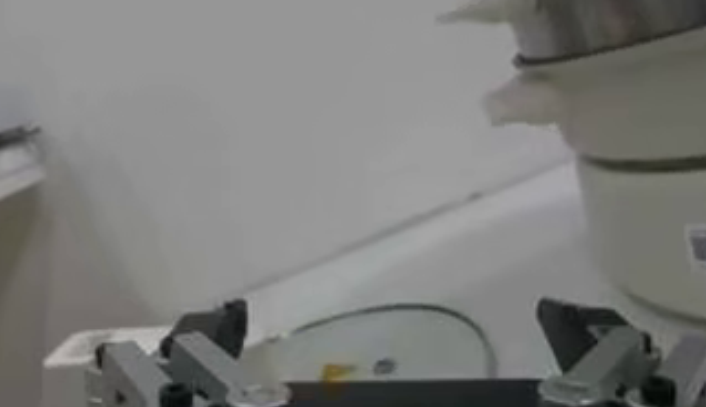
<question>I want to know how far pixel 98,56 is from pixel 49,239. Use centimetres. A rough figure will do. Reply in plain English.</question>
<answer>Looks like 21 cm.</answer>
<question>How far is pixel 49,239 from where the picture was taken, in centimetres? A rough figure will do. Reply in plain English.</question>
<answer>That's 81 cm.</answer>
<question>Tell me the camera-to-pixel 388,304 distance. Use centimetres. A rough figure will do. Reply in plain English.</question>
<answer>The camera is 59 cm from pixel 388,304.</answer>
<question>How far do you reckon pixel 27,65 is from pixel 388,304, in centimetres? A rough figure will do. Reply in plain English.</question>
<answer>They're about 47 cm apart.</answer>
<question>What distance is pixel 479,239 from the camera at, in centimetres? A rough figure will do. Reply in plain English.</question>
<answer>About 64 cm from the camera.</answer>
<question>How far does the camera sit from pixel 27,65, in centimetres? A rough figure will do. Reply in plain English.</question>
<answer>Maybe 77 cm.</answer>
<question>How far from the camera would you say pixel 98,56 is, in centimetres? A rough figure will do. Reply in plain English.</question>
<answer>76 cm from the camera.</answer>
